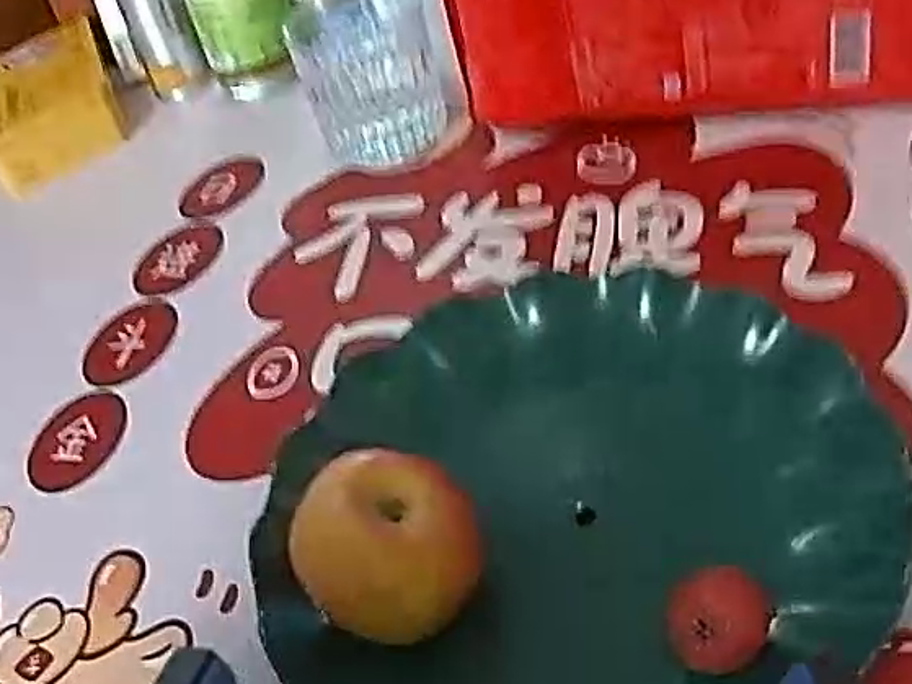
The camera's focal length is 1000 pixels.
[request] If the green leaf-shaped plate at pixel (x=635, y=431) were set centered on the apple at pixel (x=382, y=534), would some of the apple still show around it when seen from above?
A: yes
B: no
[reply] B
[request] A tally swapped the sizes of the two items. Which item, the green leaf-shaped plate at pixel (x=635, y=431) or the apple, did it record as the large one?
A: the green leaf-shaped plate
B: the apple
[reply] B
